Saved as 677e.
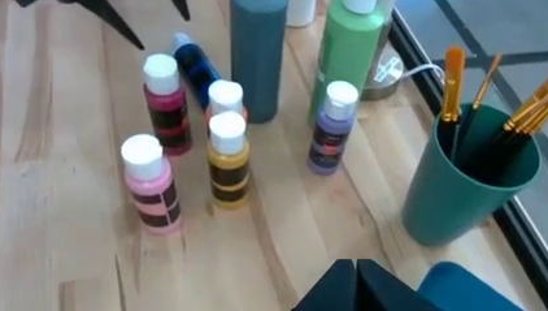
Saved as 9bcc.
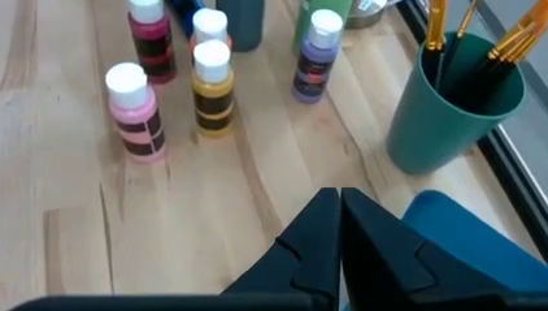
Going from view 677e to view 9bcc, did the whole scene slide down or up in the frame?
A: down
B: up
B

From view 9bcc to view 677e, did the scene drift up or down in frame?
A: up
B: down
B

